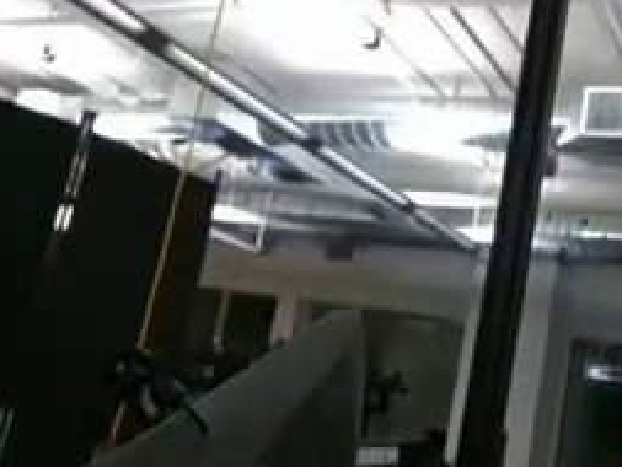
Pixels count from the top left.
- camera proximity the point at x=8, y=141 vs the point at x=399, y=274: The point at x=8, y=141.
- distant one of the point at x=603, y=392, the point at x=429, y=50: The point at x=603, y=392.
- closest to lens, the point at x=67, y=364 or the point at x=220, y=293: The point at x=67, y=364.
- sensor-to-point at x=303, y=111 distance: 4.5 m.
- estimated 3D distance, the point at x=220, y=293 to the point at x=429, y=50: 2.2 m.
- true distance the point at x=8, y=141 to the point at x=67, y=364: 0.7 m.
